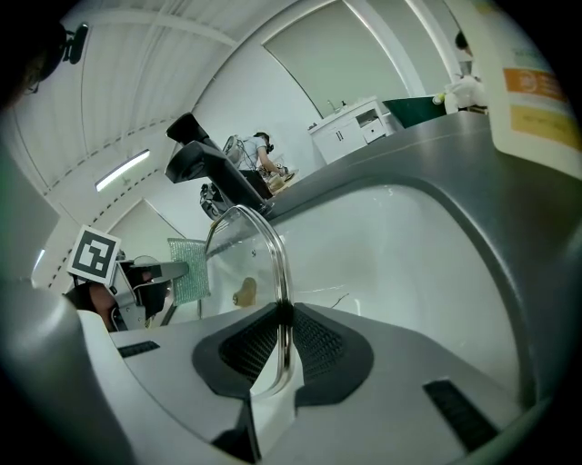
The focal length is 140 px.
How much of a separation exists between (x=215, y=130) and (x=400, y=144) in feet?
10.05

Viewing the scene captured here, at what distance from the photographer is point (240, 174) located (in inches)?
7.98

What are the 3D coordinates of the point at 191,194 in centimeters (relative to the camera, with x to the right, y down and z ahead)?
(-252.4, -105.5, 306.0)

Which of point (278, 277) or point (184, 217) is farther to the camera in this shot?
point (184, 217)

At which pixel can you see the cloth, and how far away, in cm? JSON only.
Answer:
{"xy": [197, 273], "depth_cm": 23.9}

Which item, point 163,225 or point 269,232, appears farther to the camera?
point 163,225

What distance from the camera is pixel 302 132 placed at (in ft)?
6.20

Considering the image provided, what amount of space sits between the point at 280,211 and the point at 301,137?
2.37 meters

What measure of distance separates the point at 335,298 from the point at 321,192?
5.81 inches

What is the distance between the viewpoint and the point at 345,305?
0.556ft

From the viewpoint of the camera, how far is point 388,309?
12.9 cm

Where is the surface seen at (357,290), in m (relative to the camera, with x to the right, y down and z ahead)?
(0.093, 0.074, 0.165)

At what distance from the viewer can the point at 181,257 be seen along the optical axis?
21.3cm

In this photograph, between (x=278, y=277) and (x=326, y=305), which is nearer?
(x=278, y=277)

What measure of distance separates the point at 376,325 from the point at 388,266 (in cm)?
9.5

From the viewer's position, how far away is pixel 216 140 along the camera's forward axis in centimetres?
214.9

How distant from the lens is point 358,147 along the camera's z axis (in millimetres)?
1543

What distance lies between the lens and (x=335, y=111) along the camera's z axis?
158.3cm
